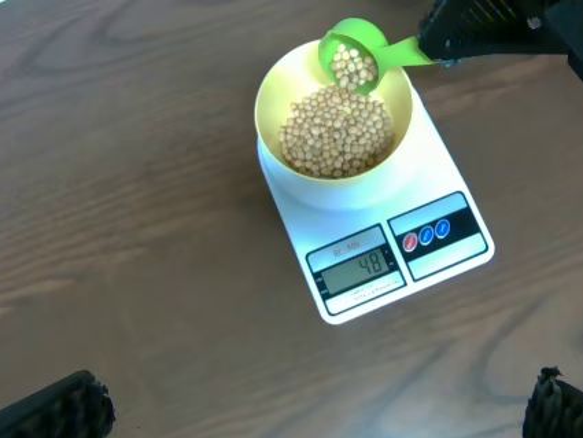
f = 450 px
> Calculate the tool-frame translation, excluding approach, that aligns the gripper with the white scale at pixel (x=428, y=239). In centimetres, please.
8.7 cm right / 8.1 cm down
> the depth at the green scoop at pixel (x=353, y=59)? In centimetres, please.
26.9 cm
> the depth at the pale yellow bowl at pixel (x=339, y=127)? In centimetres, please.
36.4 cm
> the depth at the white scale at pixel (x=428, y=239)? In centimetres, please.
36.2 cm
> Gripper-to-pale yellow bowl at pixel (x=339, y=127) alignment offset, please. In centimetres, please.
1.5 cm right / 0.0 cm up
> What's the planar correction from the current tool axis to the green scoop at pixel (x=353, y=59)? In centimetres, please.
1.9 cm right / 5.6 cm up
